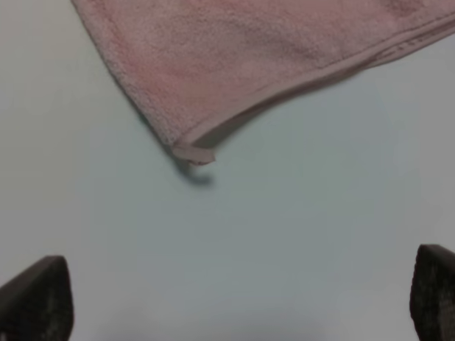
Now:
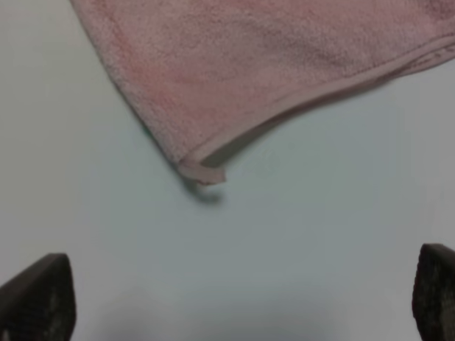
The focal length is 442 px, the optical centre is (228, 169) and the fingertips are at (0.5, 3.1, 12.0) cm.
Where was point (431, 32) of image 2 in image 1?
[393, 27]
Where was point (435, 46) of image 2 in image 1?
[397, 40]
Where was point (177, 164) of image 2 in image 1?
[171, 147]
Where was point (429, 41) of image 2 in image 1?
[392, 36]
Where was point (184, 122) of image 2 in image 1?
[176, 109]
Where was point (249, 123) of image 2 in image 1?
[235, 109]
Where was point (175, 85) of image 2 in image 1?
[168, 76]
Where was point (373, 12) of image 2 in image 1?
[341, 11]
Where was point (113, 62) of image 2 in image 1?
[112, 58]
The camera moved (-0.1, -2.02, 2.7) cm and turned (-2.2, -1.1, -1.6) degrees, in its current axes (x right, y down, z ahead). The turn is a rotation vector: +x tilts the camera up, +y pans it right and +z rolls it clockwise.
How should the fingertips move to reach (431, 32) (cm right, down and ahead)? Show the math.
Match in image 1: (393, 27)
Lens distortion: small
With the camera's turn undone = (393, 27) rotated by (2.2, 1.1, 1.6) degrees = (409, 12)
Disparity in x = 409 - 431 = -22 px
Pixels from centre = 409 - 228 = 181 px
Depth = (focal length · move right - pixels from centre · move ahead) / disparity = (442 · (-0.1) - 181 · 2.7) / (-22) = (-44.2 - 488.7) / (-22) = -532.9 / (-22) = 24.2 cm
Right of the camera ≈ 11.0 cm
Down from the camera ≈ -7.4 cm
Offset = (right, down, depth) - fingertips = (11.0, -7.4, 24.2) - (0.5, 3.1, 12.0) = (10.5, -10.5, 12.2) cm
Between the fingers? no
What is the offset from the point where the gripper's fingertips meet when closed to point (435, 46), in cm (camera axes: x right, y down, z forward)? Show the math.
Match in image 1: (397, 40)
Lens distortion: small
With the camera's turn undone = (397, 40) rotated by (2.2, 1.1, 1.6) degrees = (413, 25)
Disparity in x = 413 - 435 = -22 px
Pixels from centre = 413 - 228 = 185 px
Depth = (focal length · move right - pixels from centre · move ahead) / disparity = (442 · (-0.1) - 185 · 2.7) / (-22) = (-44.2 - 499.5) / (-22) = -543.7 / (-22) = 24.7 cm
Right of the camera ≈ 11.4 cm
Down from the camera ≈ -6.8 cm
Offset = (right, down, depth) - fingertips = (11.4, -6.8, 24.7) - (0.5, 3.1, 12.0) = (10.9, -9.9, 12.7) cm
Between the fingers? no
